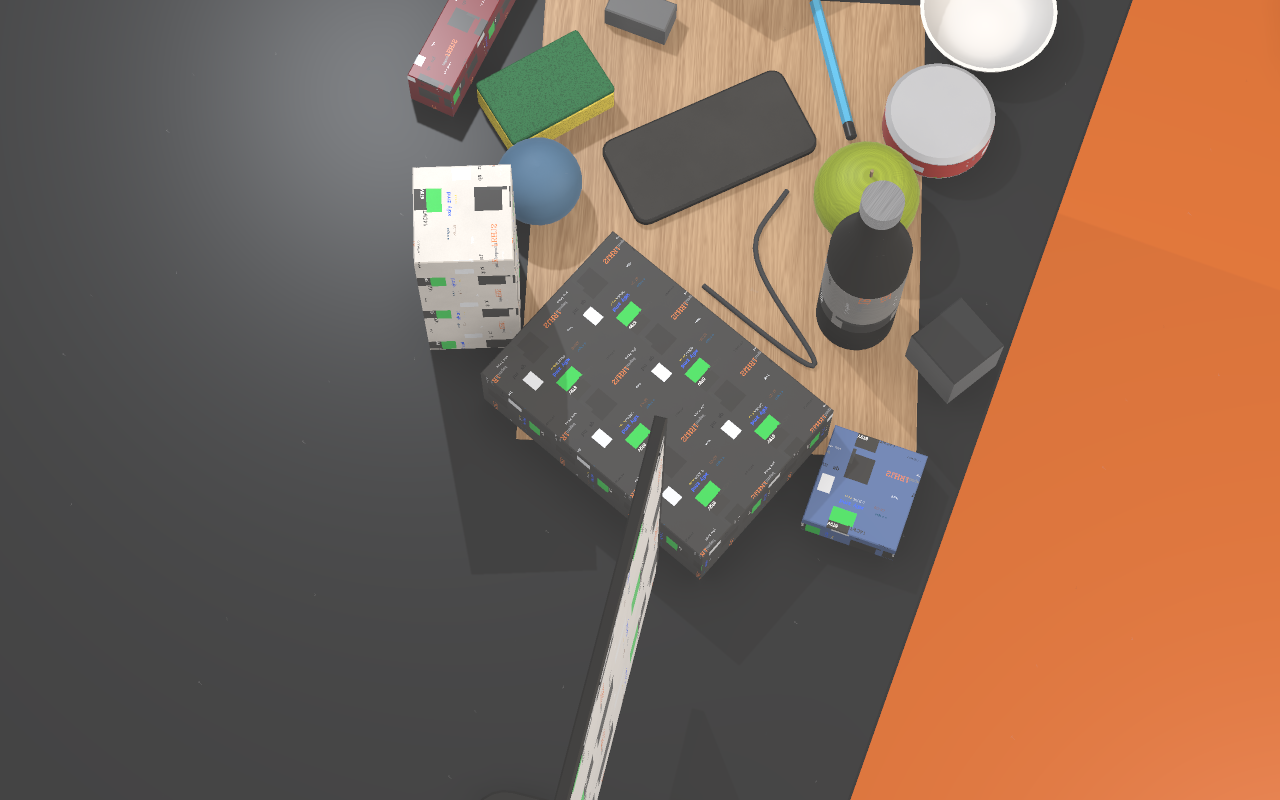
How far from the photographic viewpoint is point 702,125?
85.57 inches

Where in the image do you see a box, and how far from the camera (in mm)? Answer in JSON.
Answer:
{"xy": [640, 369], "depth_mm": 2054}

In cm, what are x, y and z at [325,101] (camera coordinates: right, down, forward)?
(-24.6, -23.3, 218.6)

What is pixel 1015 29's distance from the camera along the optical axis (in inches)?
86.85

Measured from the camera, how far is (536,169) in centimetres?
209.8

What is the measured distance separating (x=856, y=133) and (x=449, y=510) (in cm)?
43.4

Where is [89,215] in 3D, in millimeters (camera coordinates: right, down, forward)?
(-424, -142, 2155)

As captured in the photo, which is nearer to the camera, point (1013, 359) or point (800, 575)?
point (800, 575)

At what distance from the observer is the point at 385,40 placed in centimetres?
220.2

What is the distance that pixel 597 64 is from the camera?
7.088 ft

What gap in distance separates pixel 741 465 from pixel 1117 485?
3.358 feet

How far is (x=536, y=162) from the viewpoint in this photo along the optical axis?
209.9 centimetres

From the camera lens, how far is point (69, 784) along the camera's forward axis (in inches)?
79.55

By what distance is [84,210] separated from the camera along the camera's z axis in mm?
2156

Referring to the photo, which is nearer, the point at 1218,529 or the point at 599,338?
the point at 599,338

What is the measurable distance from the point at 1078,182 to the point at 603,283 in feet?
3.685

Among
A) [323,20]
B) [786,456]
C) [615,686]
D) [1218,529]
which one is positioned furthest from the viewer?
[1218,529]

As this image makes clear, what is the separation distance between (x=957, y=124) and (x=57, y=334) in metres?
0.706
